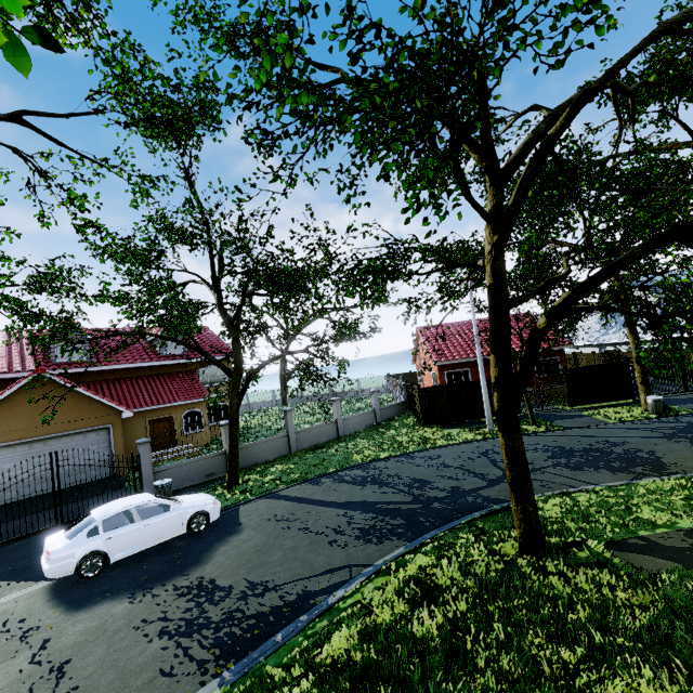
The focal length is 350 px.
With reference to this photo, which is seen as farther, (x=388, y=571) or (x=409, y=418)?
(x=409, y=418)

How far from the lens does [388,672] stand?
4.97 m

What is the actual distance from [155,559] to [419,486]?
8.41m

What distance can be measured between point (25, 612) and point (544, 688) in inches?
418

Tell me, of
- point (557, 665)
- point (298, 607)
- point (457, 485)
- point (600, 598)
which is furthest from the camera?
point (457, 485)

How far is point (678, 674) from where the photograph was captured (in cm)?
431

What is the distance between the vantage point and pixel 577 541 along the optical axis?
25.7 feet

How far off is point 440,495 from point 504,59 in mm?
11082

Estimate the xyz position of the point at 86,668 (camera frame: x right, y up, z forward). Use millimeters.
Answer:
(-4536, -5611, 6035)

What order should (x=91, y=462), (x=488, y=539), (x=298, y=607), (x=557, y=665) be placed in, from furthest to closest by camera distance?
(x=91, y=462) → (x=488, y=539) → (x=298, y=607) → (x=557, y=665)

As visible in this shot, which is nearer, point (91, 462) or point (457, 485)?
point (457, 485)

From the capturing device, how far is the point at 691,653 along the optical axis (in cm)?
461

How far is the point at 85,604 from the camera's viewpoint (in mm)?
7910

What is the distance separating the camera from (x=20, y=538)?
11.9m

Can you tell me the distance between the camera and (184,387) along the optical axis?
971 inches

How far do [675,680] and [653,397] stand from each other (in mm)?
17714

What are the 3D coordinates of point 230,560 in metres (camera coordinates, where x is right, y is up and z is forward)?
(-3.03, -5.56, 9.01)

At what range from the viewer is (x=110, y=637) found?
6.73 meters

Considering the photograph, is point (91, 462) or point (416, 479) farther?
point (91, 462)

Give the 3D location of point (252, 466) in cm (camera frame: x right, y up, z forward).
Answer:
(-484, -618, 1791)

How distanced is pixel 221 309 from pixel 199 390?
11.2m

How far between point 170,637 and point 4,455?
1425 cm

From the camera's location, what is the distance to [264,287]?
49.1ft
